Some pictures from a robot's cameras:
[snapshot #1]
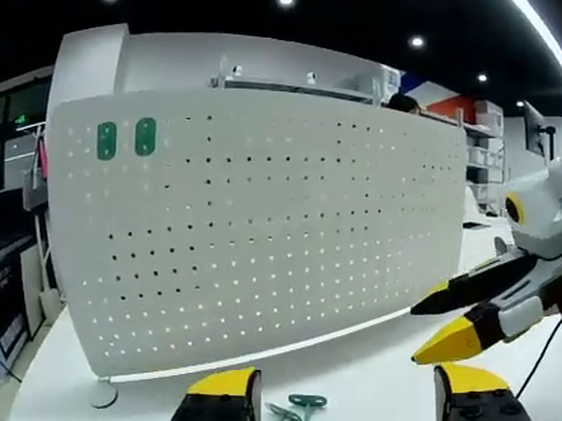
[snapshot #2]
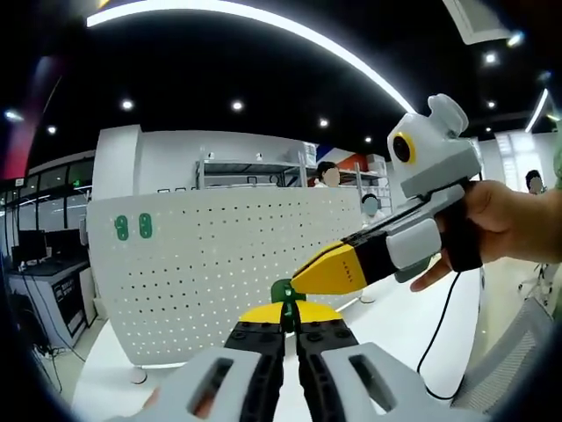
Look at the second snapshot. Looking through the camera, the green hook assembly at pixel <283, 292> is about 124 millimetres away.
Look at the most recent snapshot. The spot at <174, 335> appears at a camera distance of 266 millimetres.
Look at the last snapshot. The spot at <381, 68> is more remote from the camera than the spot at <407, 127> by 1722 millimetres.
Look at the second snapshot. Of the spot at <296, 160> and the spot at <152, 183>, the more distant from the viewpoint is the spot at <296, 160>.
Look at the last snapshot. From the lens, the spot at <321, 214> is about 474 millimetres away.
